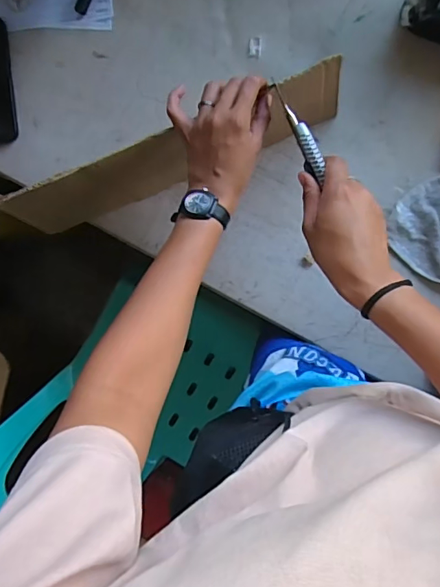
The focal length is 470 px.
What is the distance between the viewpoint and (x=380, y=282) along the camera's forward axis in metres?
0.417

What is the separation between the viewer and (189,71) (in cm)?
63.7

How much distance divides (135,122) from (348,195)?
0.349 metres

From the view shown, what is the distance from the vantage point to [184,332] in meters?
0.429

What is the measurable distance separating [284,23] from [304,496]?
0.575m

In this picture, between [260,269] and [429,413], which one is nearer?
[429,413]

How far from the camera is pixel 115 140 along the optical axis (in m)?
0.647

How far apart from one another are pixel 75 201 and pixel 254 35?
0.328 m

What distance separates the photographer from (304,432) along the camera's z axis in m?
0.408

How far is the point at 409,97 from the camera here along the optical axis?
23.91 inches

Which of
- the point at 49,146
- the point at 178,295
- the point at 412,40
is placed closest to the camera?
the point at 178,295

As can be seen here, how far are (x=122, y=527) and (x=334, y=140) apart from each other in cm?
53.8

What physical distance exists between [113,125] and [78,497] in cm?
52.3

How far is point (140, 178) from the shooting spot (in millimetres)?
595

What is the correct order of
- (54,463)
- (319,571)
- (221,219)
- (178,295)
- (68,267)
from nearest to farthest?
(319,571) < (54,463) < (178,295) < (221,219) < (68,267)

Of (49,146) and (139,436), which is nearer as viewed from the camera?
(139,436)

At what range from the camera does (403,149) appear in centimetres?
61.7

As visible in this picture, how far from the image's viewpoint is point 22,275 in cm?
136.0

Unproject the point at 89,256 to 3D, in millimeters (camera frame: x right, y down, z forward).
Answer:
(-412, -118, 1484)

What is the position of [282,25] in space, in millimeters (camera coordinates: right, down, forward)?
(84, -358, 618)

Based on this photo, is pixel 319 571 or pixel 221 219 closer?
pixel 319 571

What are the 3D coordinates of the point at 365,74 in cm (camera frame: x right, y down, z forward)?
(19.1, -28.7, 61.3)

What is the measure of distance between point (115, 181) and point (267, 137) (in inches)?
8.24
